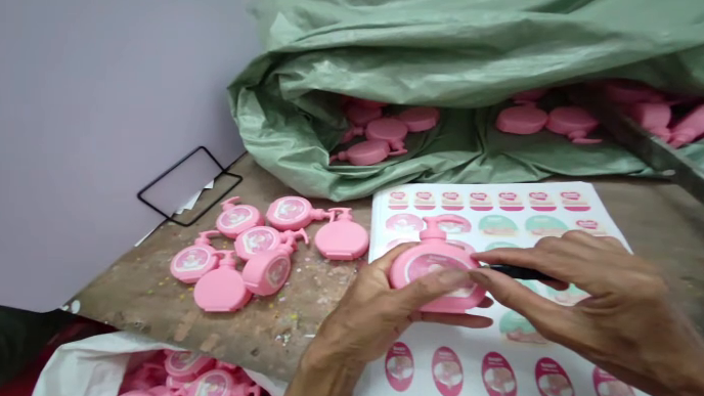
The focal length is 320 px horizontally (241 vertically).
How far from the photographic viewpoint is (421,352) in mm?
293

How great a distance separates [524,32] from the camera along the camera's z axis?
36.1cm

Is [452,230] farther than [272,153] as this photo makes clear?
No

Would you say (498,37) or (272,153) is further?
(272,153)

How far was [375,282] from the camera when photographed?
241 mm

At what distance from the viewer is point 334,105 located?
528 millimetres

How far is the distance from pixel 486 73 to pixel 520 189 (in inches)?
7.30

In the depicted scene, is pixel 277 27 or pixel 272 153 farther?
pixel 277 27

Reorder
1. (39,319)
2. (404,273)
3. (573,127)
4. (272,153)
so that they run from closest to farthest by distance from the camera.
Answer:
(404,273), (272,153), (573,127), (39,319)

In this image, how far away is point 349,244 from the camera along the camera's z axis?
15.30 inches

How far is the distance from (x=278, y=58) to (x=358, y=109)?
0.200 m

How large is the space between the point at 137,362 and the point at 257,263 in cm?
33.6

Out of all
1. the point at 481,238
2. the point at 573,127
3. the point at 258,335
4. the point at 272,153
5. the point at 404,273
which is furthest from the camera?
the point at 573,127

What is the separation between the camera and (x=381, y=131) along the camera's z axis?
1.768ft

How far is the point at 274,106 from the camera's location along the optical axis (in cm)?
49.7

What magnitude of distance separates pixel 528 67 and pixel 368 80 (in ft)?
0.558

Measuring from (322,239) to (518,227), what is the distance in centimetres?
22.7

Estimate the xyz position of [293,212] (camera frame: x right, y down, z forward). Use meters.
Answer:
(-0.082, 0.027, 0.431)

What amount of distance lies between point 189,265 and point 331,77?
36.1 cm

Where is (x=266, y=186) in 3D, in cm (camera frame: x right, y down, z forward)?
(-14.5, -2.5, 51.8)

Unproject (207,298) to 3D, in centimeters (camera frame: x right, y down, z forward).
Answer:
(-17.1, 15.7, 34.9)

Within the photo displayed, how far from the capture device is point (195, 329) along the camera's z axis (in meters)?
0.349

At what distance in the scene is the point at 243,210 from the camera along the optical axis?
447mm
